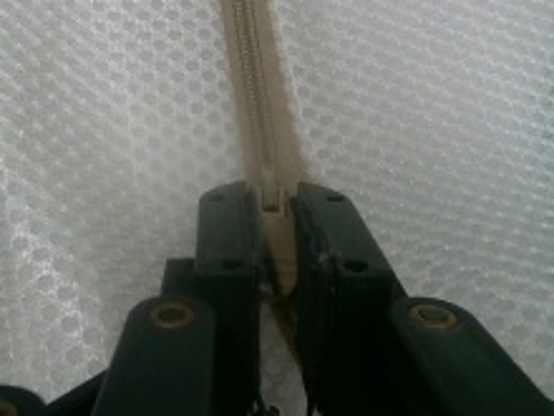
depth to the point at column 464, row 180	13.6 cm.
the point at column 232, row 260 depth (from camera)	7.8 cm.
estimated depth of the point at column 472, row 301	10.2 cm.
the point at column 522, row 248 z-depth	10.7 cm.
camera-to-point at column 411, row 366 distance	6.5 cm.
